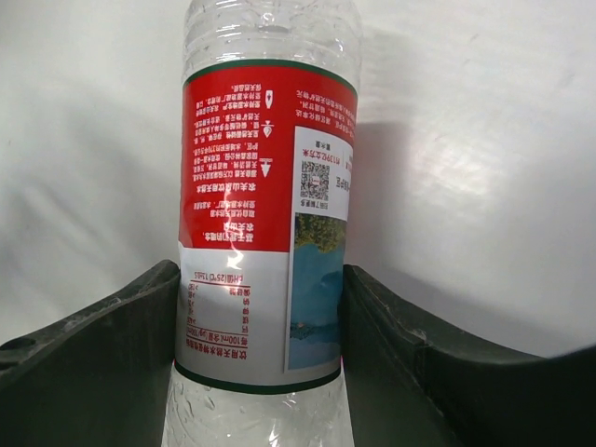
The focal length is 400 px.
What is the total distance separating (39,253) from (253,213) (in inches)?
9.29

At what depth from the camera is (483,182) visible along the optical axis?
145mm

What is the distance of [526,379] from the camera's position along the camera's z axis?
1.84 inches

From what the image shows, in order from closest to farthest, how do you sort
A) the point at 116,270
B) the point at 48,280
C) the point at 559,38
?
the point at 559,38
the point at 116,270
the point at 48,280

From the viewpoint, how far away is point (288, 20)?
11.6cm

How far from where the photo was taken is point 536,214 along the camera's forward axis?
138 millimetres

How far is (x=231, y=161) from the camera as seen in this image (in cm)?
11.5

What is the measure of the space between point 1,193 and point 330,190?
30.1cm

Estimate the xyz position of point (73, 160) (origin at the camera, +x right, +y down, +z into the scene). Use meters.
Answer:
(-0.148, -0.042, 0.253)

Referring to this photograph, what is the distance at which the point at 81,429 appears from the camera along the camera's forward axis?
0.219 ft

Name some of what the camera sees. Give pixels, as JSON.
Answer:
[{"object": "clear plastic bottle", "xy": [265, 214]}]

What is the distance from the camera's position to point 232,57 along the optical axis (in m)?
0.115

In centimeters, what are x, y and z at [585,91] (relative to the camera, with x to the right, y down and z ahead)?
(8.9, -4.1, 13.2)

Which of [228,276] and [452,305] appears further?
[452,305]

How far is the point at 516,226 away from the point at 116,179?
206mm

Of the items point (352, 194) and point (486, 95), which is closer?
point (486, 95)

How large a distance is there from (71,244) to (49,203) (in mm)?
37

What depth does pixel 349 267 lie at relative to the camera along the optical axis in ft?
0.462
